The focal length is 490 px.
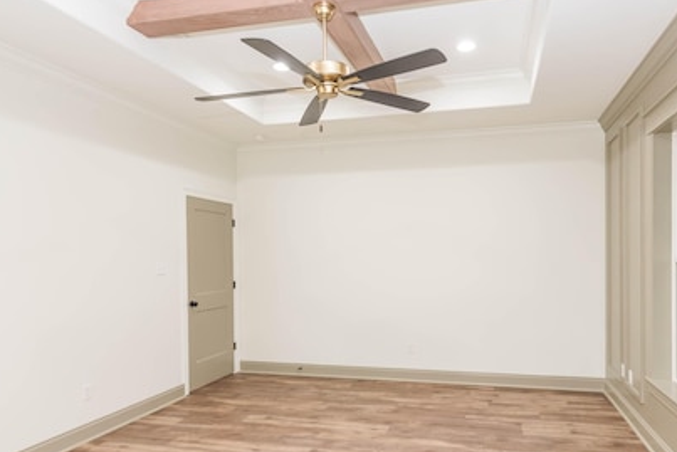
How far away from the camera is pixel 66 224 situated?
147 inches

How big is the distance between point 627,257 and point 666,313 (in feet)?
2.29

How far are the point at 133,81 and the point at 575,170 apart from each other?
13.8 ft

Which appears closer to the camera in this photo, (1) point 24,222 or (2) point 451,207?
(1) point 24,222

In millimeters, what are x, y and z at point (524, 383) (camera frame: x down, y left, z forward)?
(1689, -1995, 4973)

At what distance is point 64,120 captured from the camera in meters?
3.78

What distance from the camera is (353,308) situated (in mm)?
5632

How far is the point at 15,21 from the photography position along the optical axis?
117 inches

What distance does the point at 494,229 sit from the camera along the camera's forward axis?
521cm

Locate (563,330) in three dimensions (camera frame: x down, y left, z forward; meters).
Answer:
(1.10, -2.37, 4.94)

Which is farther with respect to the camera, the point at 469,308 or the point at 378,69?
the point at 469,308

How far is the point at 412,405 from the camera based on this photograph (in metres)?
4.47

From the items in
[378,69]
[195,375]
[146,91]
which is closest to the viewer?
[378,69]

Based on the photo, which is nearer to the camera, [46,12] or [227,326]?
[46,12]

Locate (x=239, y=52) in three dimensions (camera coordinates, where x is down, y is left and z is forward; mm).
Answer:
(-1346, 771, 4029)

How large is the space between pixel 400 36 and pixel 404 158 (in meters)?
1.96

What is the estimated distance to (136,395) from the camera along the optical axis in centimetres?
428

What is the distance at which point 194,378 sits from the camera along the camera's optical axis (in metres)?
5.08

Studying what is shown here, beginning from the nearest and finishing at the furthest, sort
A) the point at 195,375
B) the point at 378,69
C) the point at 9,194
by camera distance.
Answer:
the point at 378,69 → the point at 9,194 → the point at 195,375

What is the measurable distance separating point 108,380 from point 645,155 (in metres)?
4.55

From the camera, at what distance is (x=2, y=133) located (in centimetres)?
330

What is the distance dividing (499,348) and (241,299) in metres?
3.12

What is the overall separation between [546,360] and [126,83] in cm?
469
